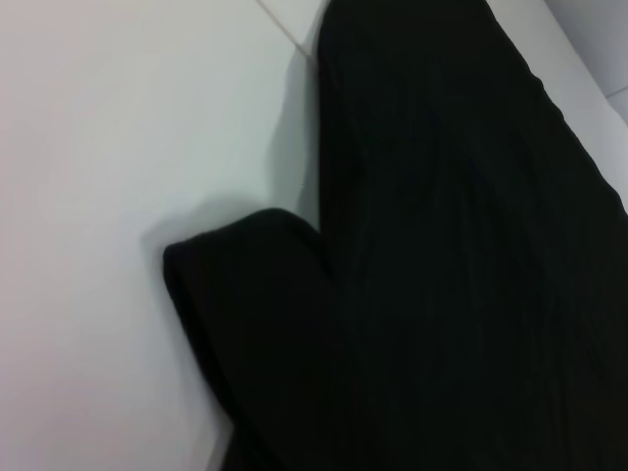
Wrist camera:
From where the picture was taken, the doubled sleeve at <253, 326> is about 21 cm away.
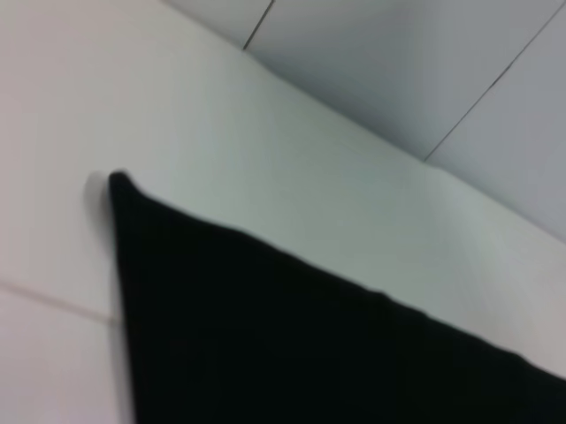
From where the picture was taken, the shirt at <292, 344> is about 35 cm away.
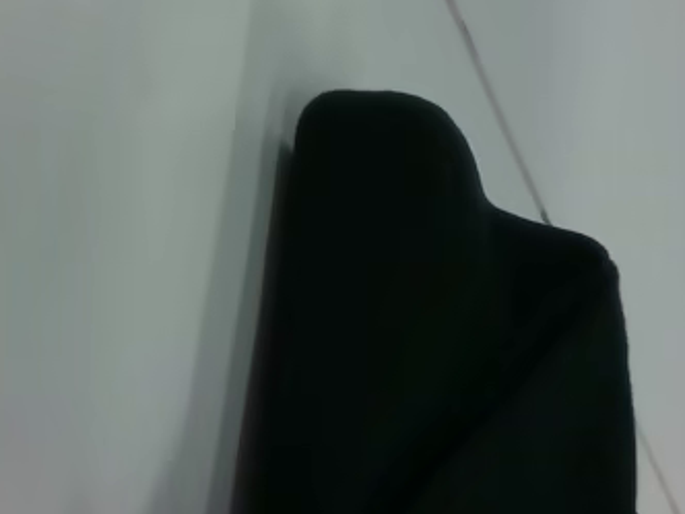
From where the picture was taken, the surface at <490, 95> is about 43 cm away.
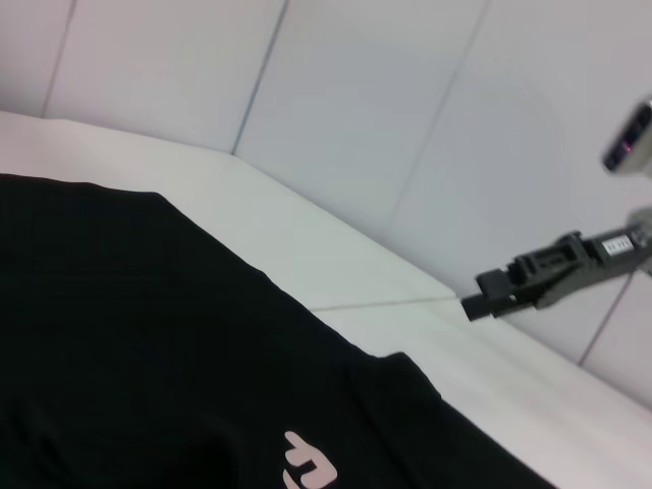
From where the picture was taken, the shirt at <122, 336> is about 47 cm away.
